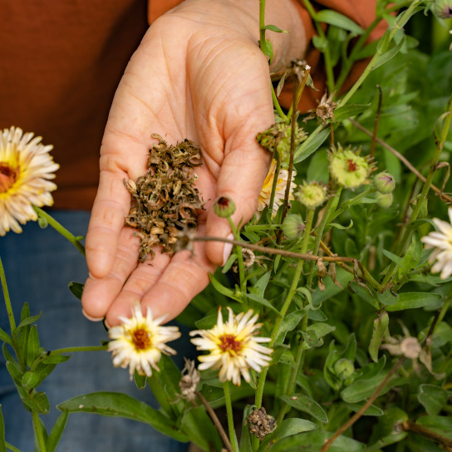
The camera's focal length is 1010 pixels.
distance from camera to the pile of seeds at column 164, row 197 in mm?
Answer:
505
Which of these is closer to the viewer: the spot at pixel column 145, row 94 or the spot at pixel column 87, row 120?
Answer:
spot at pixel column 145, row 94
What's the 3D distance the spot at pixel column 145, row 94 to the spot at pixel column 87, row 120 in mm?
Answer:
148
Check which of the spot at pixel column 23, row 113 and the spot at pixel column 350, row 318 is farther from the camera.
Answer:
spot at pixel column 23, row 113
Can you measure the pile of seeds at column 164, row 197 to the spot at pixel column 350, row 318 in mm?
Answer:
118
